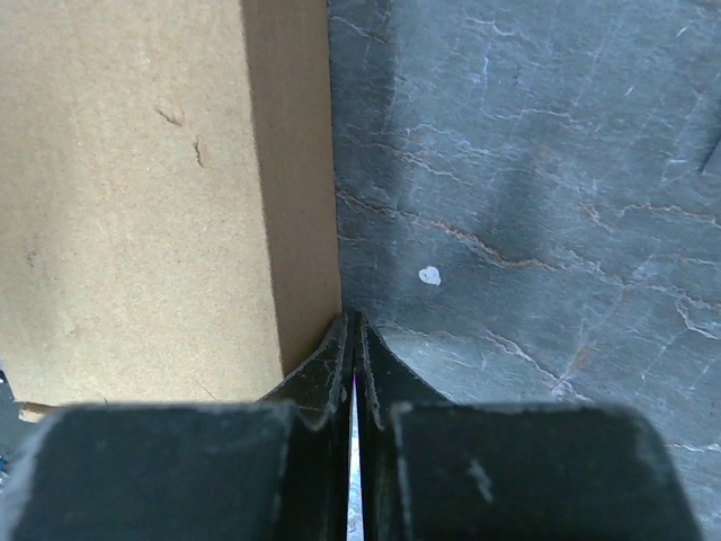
Q1. Please compute the straight-line distance between the spot at x=678, y=215 and the spot at x=159, y=343.
(1) 3 centimeters (2) 7 centimeters (3) 14 centimeters
A1. 3

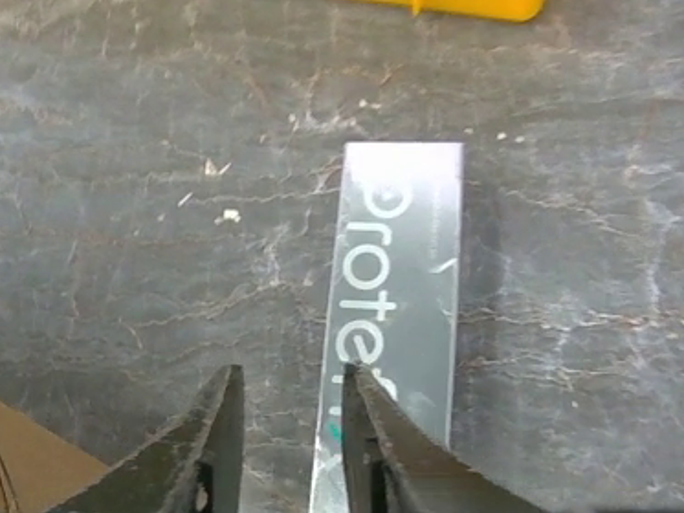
Q2. Please compute the straight-line distance between the spot at x=373, y=169 and the spot at x=650, y=68.
(1) 94 centimeters (2) 49 centimeters (3) 13 centimeters (4) 25 centimeters
A2. 3

